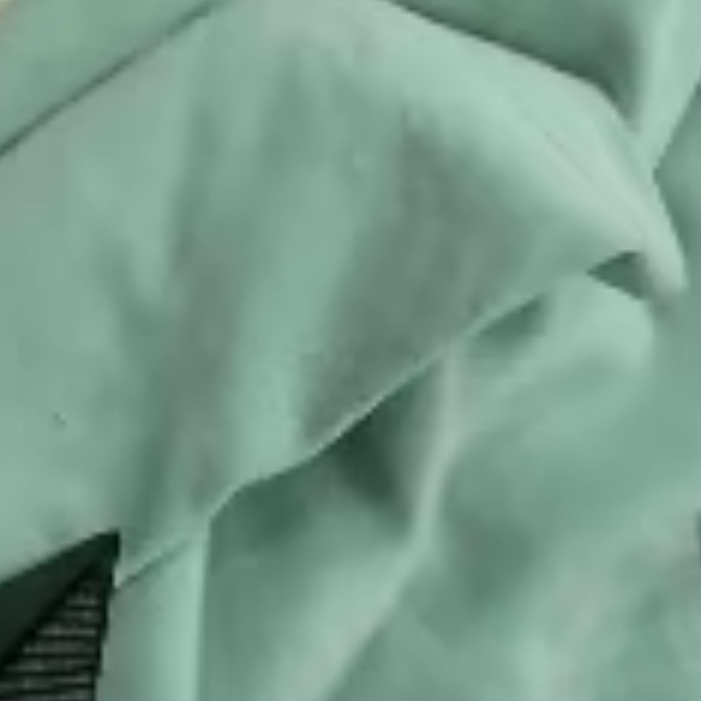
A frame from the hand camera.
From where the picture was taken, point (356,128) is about 0.20 m away.
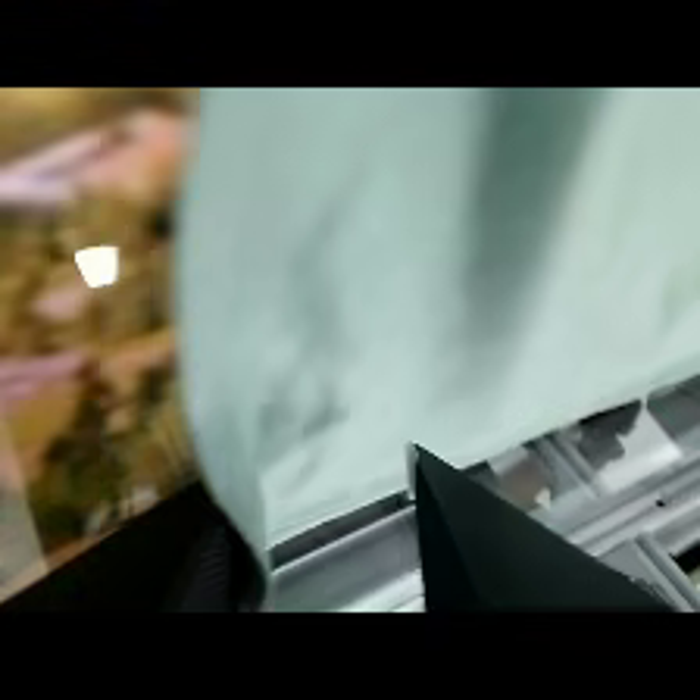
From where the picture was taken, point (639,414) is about 0.44 m away.
